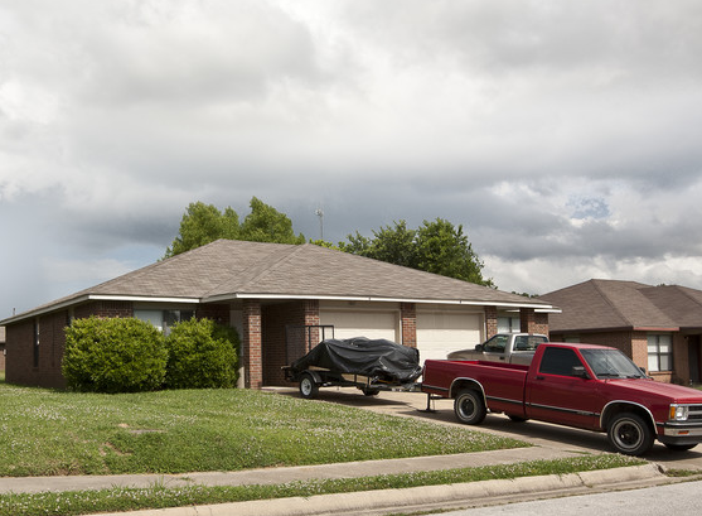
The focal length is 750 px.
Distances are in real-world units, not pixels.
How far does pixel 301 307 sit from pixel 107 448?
12859 millimetres

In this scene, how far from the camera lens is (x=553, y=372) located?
46.1 ft

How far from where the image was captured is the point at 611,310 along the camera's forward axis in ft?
116

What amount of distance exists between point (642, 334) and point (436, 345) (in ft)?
41.1

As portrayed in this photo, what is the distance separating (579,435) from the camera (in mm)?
14849

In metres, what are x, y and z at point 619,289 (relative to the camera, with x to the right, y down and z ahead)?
(13.98, 1.65, 39.01)

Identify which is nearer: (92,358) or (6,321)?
(92,358)

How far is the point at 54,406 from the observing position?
14.8 meters

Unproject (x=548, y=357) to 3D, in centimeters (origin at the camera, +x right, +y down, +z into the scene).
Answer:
(378, 191, 1430)

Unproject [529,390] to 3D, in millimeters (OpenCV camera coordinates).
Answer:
(3434, 2541, 14351)

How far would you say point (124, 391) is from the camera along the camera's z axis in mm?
20729

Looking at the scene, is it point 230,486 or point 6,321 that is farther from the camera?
point 6,321

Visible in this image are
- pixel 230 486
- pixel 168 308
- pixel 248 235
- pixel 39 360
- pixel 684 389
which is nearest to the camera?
pixel 230 486

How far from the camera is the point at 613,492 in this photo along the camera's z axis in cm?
1002

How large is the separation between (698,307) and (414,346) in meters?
18.1

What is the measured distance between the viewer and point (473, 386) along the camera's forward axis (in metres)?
15.6

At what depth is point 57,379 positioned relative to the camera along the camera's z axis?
26045 millimetres

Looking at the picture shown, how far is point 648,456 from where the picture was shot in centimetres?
1294

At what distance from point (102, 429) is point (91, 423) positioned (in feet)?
2.32

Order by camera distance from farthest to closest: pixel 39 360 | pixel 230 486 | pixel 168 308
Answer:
1. pixel 39 360
2. pixel 168 308
3. pixel 230 486

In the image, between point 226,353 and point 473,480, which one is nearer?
point 473,480

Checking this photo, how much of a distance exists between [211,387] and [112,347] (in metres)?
3.11

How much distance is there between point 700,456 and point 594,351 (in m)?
2.52
